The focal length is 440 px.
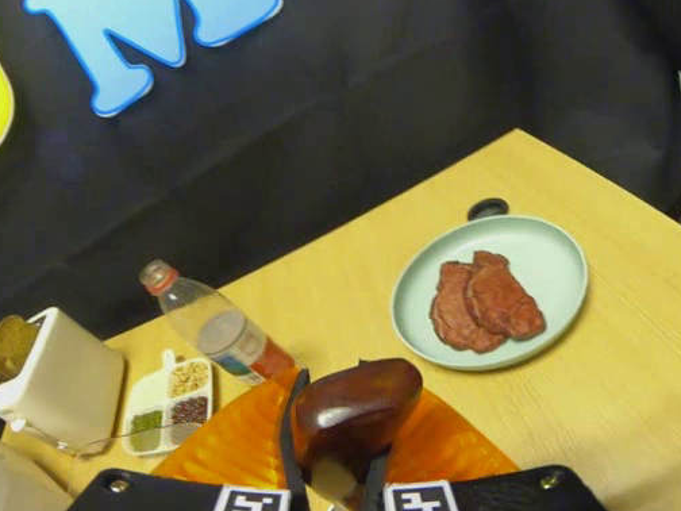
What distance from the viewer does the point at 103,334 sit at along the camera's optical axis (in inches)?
31.78

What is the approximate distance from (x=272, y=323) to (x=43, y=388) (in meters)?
0.334

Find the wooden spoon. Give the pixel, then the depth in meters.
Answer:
(347, 415), 0.093 meters

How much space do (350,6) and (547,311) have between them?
555 mm

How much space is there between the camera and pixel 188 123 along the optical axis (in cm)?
62.3

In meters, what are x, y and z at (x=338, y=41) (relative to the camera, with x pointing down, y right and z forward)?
(-0.368, -0.002, 0.589)

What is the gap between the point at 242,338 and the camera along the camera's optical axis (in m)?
0.398

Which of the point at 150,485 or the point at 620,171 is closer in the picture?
the point at 150,485

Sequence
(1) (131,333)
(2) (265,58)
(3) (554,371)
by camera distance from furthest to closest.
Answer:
(1) (131,333) → (2) (265,58) → (3) (554,371)

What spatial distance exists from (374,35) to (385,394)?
649 mm

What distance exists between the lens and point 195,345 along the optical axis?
39.3 cm

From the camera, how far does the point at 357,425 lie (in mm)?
92

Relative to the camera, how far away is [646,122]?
0.587m

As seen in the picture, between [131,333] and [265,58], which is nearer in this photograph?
[265,58]

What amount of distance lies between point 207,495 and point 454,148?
73.0 cm

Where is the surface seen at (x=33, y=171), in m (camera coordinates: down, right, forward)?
(-0.143, -0.540, 0.610)

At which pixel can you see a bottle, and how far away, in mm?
(212, 323), 381 mm

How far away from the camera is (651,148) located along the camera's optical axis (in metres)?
0.609

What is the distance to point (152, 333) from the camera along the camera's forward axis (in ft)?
2.236
